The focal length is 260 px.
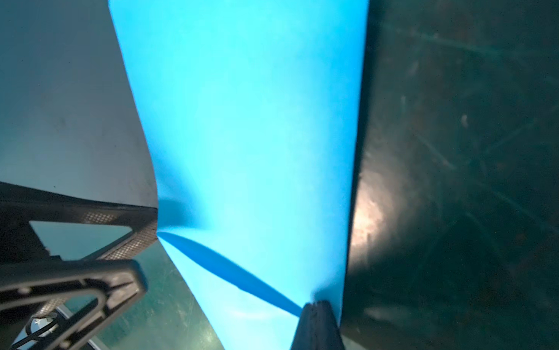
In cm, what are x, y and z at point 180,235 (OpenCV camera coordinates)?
(-4.7, 2.8, 13.2)

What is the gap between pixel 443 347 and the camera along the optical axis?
70 millimetres

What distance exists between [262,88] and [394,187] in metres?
0.045

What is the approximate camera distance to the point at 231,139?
0.089 metres

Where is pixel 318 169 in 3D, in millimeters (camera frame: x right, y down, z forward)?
(12, -2, 75)

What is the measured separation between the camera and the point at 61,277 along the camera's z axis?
0.329ft

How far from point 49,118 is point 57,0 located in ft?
0.291

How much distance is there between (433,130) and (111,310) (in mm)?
145

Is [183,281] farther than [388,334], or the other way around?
[183,281]

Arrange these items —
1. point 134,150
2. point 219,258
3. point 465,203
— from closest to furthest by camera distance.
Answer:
1. point 465,203
2. point 219,258
3. point 134,150

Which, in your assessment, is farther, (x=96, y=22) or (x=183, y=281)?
(x=183, y=281)

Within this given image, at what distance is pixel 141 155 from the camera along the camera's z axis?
0.462 ft

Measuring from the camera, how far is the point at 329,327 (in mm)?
77

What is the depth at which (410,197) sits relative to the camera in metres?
0.064

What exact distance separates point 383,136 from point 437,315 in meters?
0.051

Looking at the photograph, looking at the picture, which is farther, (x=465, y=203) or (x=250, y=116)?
(x=250, y=116)

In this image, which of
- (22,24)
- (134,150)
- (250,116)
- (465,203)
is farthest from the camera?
(22,24)

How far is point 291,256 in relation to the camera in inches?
3.65

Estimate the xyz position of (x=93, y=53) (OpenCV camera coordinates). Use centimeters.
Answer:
(-9.0, -5.6, 13.8)

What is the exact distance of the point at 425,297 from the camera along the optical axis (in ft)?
0.227

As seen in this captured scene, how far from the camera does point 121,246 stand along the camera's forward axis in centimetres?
14.1

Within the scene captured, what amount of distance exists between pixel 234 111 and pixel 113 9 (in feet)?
0.204
